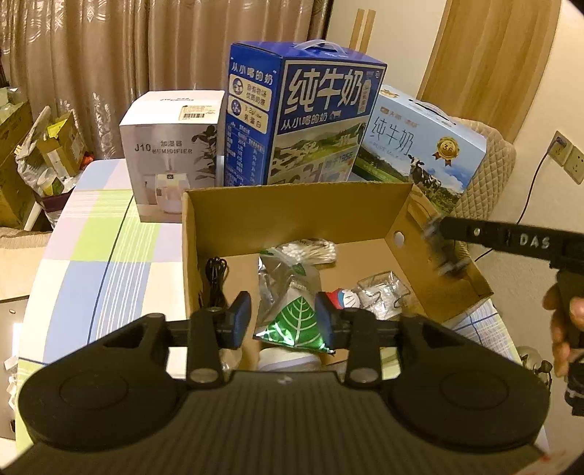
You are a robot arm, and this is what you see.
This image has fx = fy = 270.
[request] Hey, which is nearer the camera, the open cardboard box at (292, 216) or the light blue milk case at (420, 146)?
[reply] the open cardboard box
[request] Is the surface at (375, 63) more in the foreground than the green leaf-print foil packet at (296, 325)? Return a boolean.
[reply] false
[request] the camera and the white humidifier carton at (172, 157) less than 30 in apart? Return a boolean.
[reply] true
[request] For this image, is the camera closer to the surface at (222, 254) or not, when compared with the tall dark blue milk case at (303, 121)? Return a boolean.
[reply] false
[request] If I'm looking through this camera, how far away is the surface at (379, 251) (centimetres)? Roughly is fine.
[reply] 45 cm
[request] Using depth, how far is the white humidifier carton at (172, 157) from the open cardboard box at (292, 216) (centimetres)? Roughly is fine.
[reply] 18 cm
